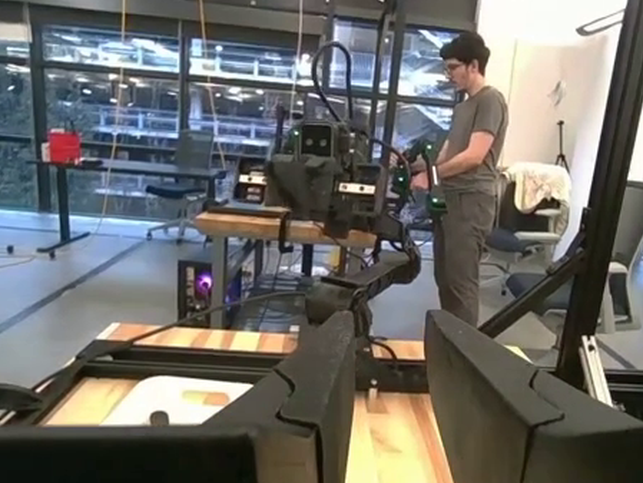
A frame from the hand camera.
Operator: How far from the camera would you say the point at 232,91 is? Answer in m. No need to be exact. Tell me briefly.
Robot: From the viewpoint of this photo, the point at 232,91 is 4.36 m away.
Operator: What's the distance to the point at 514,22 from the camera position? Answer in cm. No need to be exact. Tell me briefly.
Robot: The camera is separated from the point at 514,22 by 424 cm.
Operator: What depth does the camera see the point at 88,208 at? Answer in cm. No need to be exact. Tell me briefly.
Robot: The camera is separated from the point at 88,208 by 459 cm.
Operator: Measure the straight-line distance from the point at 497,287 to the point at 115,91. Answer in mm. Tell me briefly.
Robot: Between the point at 497,287 and the point at 115,91, the distance is 3797 mm.
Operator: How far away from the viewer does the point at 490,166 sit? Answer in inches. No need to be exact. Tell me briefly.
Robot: Looking through the camera, the point at 490,166 is about 83 in away.
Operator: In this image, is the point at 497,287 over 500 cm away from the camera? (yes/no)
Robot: no
